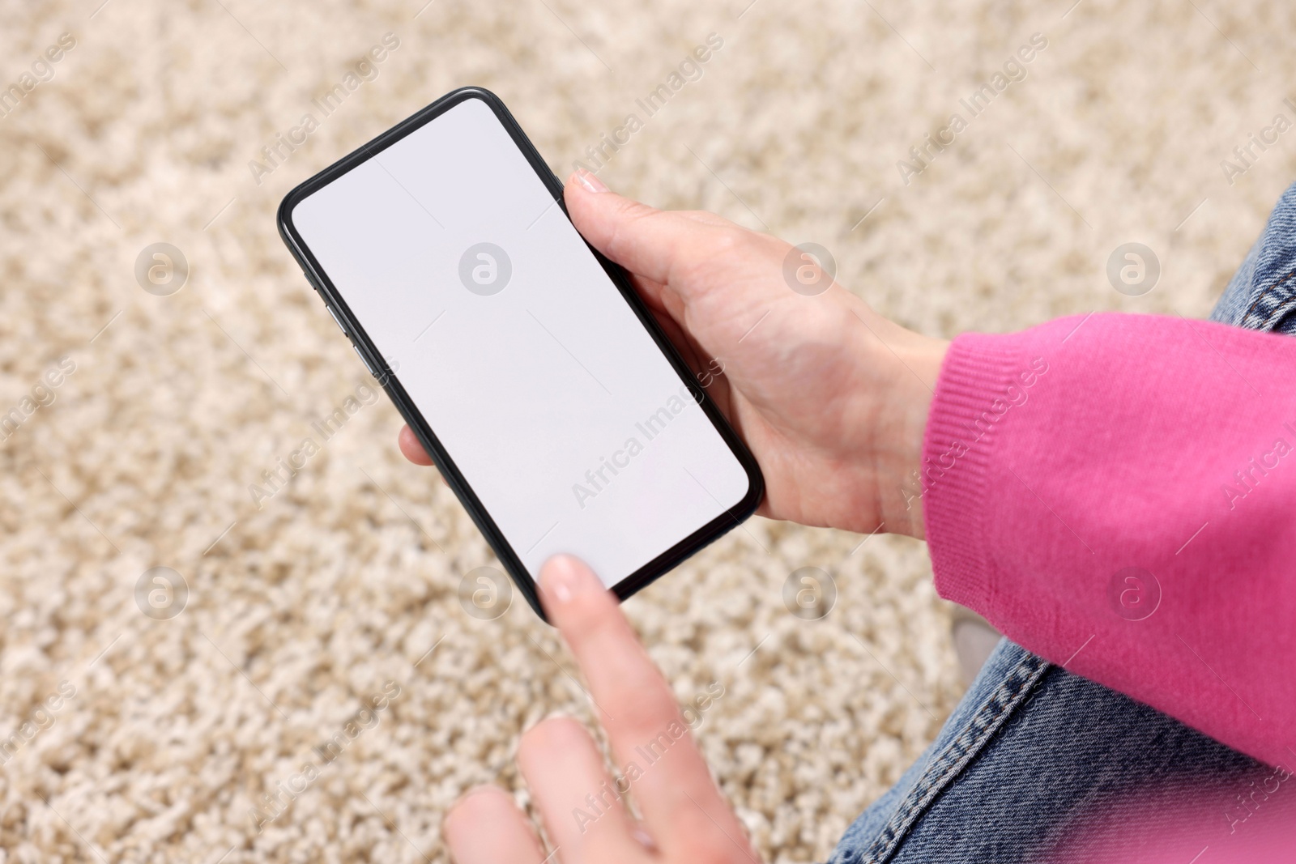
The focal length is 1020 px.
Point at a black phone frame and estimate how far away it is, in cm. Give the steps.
Pixel: (416, 417)
Opposite edges: (338, 161), (684, 557)
Span in pixels = √((684 - 338)² + (557 - 161)²) = 526 px
True span ≈ 14.8 cm
Distance from the camera = focal length · true span / span in pixels = 1020 · 14.8 / 526 = 28.7 cm
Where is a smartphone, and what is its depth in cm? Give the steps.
Pixel: (518, 351)
Opposite edges: (360, 149), (682, 557)
Span in pixels = √((682 - 360)² + (557 - 149)²) = 520 px
True span ≈ 14.7 cm
Distance from the camera = focal length · true span / span in pixels = 1020 · 14.7 / 520 = 28.8 cm
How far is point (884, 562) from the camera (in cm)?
39.2
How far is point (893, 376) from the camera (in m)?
0.288
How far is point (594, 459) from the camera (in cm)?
28.4
